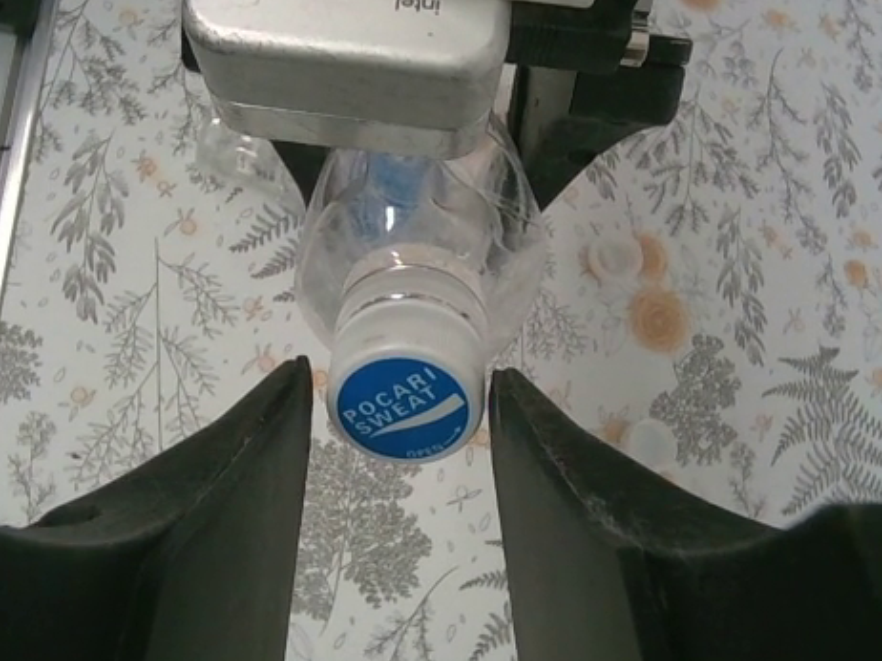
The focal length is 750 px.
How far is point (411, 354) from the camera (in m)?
0.134
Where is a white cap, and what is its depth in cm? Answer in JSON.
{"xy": [407, 375], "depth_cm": 13.6}
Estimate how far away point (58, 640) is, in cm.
4.8
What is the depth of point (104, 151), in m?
0.422
